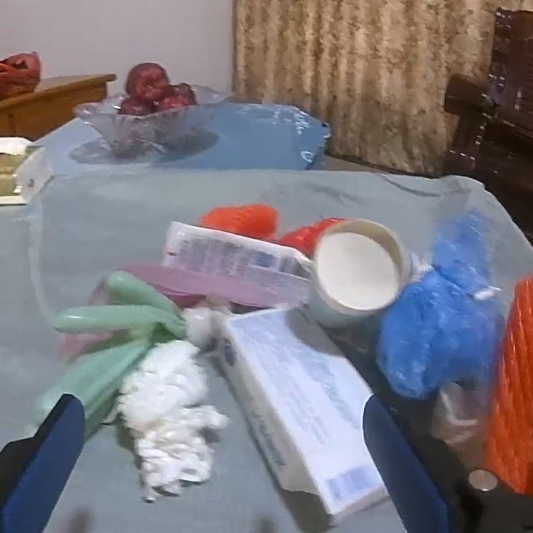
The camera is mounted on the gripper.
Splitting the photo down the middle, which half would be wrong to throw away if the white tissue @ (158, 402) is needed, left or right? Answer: left
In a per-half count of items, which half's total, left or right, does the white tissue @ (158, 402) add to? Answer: left
